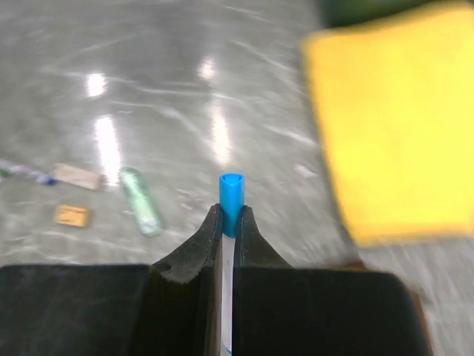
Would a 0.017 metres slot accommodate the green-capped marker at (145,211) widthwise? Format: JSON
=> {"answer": false}
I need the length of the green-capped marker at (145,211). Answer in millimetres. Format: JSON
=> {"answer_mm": 90}
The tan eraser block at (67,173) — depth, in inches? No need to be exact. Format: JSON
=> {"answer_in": 13}
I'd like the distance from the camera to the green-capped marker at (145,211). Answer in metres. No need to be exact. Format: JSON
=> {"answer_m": 0.35}
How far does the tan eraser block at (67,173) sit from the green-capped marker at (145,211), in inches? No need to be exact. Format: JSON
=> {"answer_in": 4}
